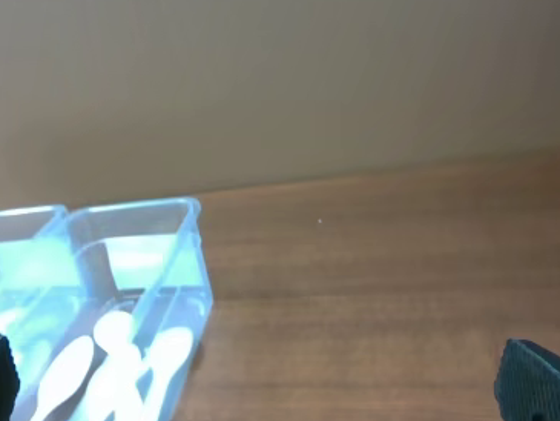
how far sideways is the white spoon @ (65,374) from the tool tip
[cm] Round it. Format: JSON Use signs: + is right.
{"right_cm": -15}
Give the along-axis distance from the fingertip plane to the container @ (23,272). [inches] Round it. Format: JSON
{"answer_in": 12}
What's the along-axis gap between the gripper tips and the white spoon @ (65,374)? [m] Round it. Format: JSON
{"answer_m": 0.21}
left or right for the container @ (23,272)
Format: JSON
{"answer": "left"}
